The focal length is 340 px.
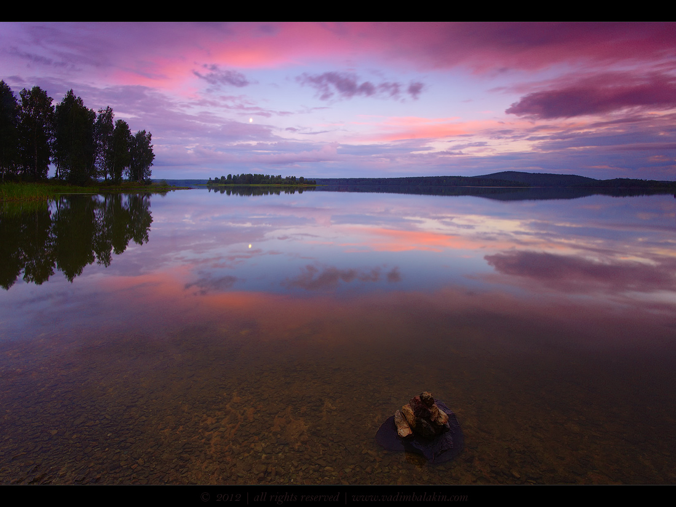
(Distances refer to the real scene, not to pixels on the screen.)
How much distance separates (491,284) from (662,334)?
4.90 metres

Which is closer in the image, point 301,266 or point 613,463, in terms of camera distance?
point 613,463

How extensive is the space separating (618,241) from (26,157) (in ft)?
309

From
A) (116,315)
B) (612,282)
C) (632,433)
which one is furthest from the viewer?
(612,282)

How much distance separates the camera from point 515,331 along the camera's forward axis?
906 cm

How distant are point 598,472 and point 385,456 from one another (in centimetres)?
296

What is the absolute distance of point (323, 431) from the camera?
5406 millimetres

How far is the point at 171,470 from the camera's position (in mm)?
4624

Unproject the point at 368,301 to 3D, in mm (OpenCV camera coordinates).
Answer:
(975, 1539, 10871)

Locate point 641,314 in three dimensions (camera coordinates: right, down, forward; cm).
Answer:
(919, 184, 1047)

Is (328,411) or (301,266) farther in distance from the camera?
(301,266)

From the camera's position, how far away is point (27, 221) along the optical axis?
25.8 metres

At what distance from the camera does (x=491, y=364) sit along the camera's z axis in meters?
7.43

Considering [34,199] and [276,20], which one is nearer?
[276,20]

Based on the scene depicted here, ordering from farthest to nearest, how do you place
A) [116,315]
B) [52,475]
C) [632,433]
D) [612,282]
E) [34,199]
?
[34,199], [612,282], [116,315], [632,433], [52,475]

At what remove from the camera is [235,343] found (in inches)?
314

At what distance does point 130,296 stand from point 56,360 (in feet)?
13.1

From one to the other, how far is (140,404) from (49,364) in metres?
2.70

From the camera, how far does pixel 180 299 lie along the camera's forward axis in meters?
10.7

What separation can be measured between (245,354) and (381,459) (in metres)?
3.75

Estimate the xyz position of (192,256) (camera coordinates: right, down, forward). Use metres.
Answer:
(-7.16, 0.18, 16.78)

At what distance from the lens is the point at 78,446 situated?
4.92 meters

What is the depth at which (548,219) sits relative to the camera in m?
37.7
